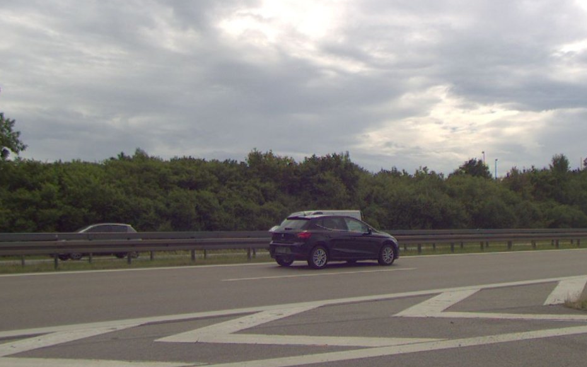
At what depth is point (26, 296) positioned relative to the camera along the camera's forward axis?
10.0m

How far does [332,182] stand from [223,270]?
3278 centimetres

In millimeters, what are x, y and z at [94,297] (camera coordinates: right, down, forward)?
(-3139, 1737, 9778)

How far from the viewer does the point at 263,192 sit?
45.3 meters

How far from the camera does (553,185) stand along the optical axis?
70266 millimetres

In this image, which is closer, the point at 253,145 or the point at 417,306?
the point at 417,306

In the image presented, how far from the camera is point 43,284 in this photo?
11517mm

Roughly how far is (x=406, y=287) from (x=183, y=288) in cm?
409

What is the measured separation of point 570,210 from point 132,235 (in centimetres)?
5773

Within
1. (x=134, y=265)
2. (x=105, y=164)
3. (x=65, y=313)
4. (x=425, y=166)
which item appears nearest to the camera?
(x=65, y=313)

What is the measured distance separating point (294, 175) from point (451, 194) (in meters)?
18.3

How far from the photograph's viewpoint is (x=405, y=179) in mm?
65206

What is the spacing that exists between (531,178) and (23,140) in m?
52.3

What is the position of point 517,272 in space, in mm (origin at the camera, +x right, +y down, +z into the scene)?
(5172, 1987, 14180)

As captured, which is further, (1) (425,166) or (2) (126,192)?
(1) (425,166)

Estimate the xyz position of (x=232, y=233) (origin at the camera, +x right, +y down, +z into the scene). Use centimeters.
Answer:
(-148, 116, 1509)

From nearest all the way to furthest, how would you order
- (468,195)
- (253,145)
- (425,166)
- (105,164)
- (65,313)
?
(65,313)
(105,164)
(253,145)
(468,195)
(425,166)

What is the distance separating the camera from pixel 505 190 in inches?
2516

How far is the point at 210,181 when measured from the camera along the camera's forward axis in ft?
140

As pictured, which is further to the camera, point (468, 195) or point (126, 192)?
point (468, 195)

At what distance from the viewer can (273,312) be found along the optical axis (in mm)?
8503

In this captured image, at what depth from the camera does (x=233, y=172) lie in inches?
1805

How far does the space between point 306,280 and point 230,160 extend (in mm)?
34695
